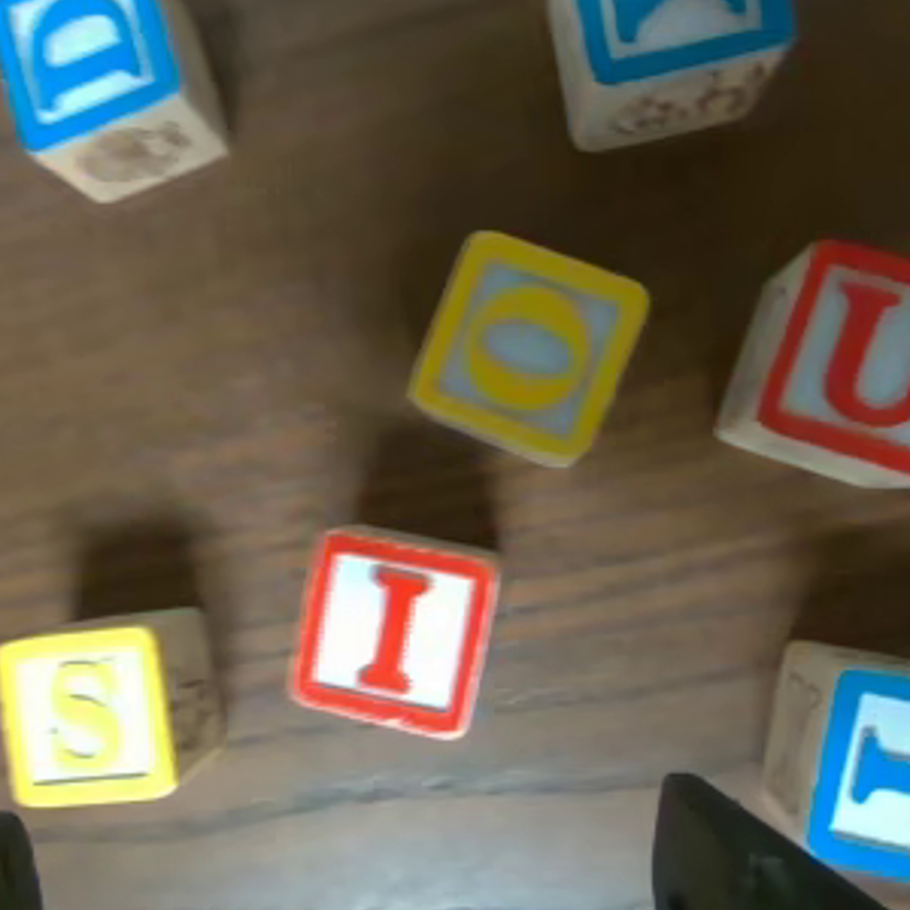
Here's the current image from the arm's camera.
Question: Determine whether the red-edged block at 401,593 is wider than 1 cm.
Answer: Yes.

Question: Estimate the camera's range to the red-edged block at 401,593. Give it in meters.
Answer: ~0.161 m.

